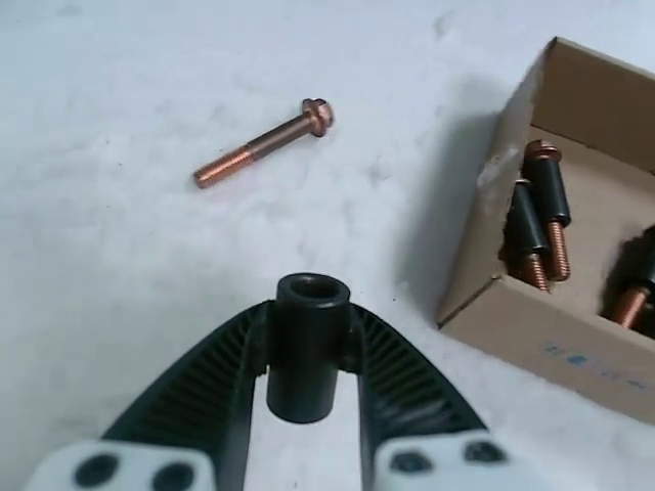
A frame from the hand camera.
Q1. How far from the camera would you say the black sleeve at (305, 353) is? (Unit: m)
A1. approx. 0.120 m

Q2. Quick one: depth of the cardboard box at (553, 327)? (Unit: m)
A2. approx. 0.161 m

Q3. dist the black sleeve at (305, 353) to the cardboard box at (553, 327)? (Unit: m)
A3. approx. 0.093 m

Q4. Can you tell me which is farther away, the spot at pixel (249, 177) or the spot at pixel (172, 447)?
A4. the spot at pixel (249, 177)

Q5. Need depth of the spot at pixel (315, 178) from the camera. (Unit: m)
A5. approx. 0.228 m

